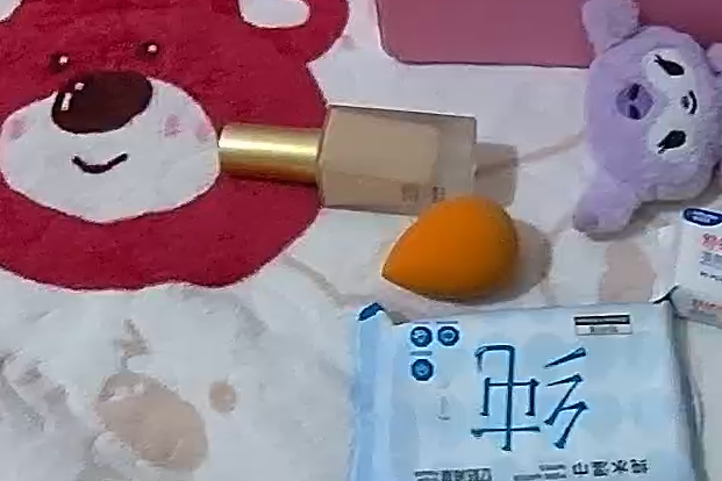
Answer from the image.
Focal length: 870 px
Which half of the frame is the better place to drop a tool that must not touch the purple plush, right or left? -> left
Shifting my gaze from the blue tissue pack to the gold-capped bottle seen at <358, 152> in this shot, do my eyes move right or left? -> left
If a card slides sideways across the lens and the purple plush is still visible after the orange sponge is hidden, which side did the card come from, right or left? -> left
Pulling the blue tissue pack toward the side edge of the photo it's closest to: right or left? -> right
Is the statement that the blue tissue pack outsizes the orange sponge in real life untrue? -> no
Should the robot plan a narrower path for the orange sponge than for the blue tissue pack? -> yes
